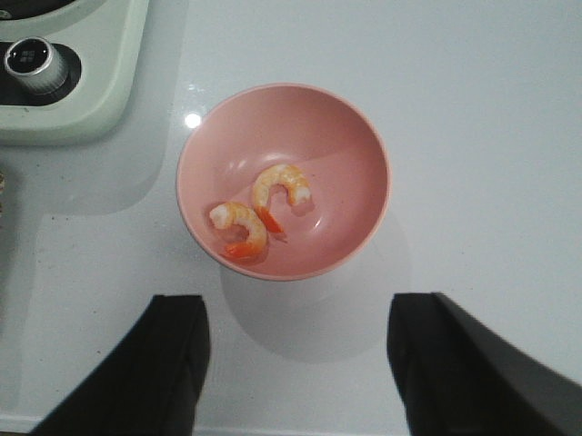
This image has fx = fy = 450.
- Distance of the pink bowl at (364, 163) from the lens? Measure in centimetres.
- 30.4cm
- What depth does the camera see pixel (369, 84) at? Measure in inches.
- 14.9in
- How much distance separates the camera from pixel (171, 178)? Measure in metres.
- 0.352m
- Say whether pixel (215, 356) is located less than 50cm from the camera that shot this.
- Yes
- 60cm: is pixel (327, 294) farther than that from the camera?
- No
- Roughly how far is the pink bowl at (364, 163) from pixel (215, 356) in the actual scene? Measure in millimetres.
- 165mm
